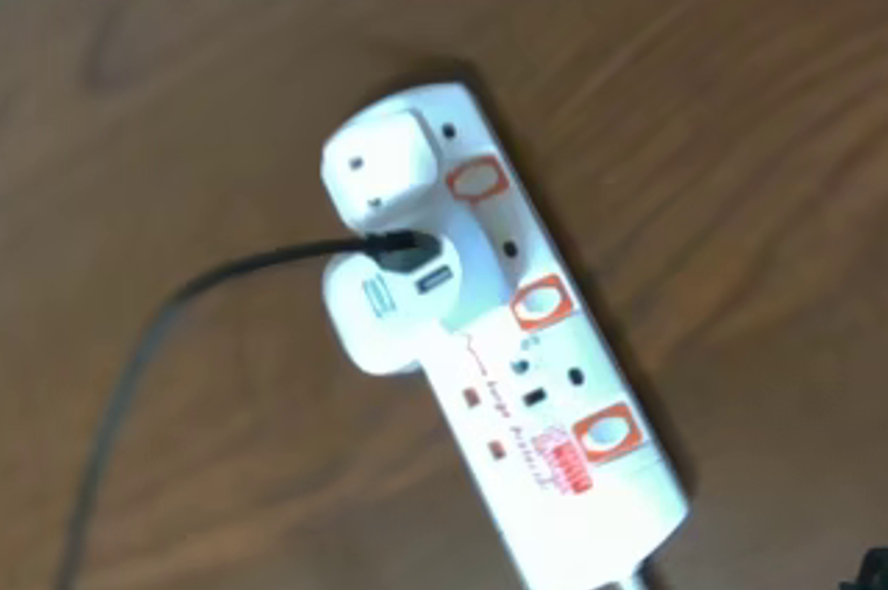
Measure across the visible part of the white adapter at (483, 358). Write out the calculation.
Physical size: about 20.7 cm
Endpoints: (354, 117), (605, 586)
Apparent size = sqrt((605 - 354)^2 + (586 - 117)^2) = 532 px
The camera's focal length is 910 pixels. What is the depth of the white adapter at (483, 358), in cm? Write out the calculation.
Distance = focal length * physical size / apparent size = 910 * 20.7 / 532 = 35.4 cm
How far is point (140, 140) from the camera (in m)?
0.458
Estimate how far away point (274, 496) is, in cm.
41.6
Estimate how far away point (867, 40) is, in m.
0.320
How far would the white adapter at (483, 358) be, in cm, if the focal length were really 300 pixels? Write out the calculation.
Distance = focal length * physical size / apparent size = 300 * 20.7 / 532 = 11.7 cm
